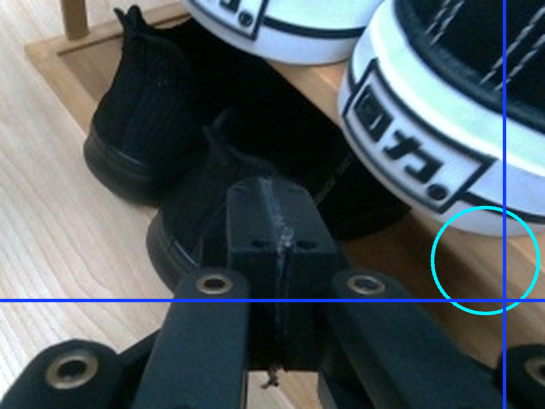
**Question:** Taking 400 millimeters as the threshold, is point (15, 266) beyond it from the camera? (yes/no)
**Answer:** No.

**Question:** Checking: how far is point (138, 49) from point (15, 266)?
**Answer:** ~156 millimeters.

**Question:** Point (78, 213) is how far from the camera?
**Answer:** ~289 millimeters.

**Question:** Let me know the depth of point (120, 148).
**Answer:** ~259 millimeters.

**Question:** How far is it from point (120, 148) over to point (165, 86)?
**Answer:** ~54 millimeters.

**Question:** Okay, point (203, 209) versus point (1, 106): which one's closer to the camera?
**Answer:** Point (203, 209).

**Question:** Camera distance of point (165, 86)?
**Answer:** ~229 millimeters.

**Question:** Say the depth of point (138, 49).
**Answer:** ~217 millimeters.

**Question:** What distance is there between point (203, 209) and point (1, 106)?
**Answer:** ~221 millimeters.

